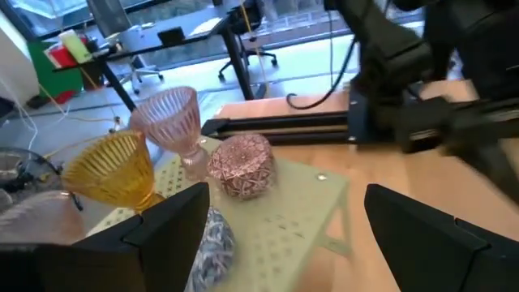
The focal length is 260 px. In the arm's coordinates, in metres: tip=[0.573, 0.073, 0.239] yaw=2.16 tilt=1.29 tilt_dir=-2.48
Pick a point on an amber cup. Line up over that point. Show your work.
Amber cup: at (109, 169)
Going straight down, the gripper lands: below the image
Offset right in the image ≈ -0.136 m
Offset up in the image ≈ 0.074 m
Image right, in the arm's axes = (cos(yaw), sin(yaw)) = (cos(2.16), sin(2.16)) = (-0.556, 0.831)
Image up, in the arm's axes = (-sin(yaw), cos(yaw)) = (-0.831, -0.556)
Move = offset right · image right + offset up · image up = -0.136 · (-0.556, 0.831) + 0.074 · (-0.831, -0.556) = (0.014, -0.154) m
New position = tip + move = (0.573, 0.073) + (0.014, -0.154) = (0.587, -0.081) m
Distance to move = √(0.014² + (-0.154)²) = 0.155 m
Lined up before the move (within 0.02 m)? 0.155 ≥ 0.02, so no
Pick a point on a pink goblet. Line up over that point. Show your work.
Pink goblet: at (169, 122)
Going straight down, the gripper lands: below the image
Offset right in the image ≈ -0.100 m
Offset up in the image ≈ 0.127 m
Image right, in the arm's axes = (cos(yaw), sin(yaw)) = (cos(2.16), sin(2.16)) = (-0.556, 0.831)
Image up, in the arm's axes = (-sin(yaw), cos(yaw)) = (-0.831, -0.556)
Move = offset right · image right + offset up · image up = -0.100 · (-0.556, 0.831) + 0.127 · (-0.831, -0.556) = (-0.050, -0.154) m
New position = tip + move = (0.573, 0.073) + (-0.050, -0.154) = (0.523, -0.081) m
Distance to move = √((-0.050)² + (-0.154)²) = 0.162 m
Lined up before the move (within 0.02 m)? 0.162 ≥ 0.02, so no
